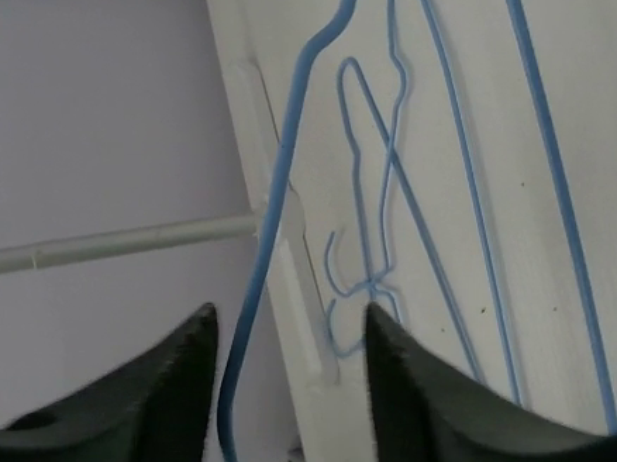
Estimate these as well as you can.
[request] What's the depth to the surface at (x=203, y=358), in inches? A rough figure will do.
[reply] 5 in, roughly.
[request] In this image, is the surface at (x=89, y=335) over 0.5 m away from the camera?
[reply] Yes.
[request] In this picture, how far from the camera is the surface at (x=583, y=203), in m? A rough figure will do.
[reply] It's 0.26 m away.
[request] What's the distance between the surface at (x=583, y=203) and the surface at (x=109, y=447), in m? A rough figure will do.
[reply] Somewhere around 0.25 m.
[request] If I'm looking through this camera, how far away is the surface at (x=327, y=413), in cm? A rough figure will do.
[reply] Close to 60 cm.
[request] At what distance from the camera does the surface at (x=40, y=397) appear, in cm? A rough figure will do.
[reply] 68 cm from the camera.
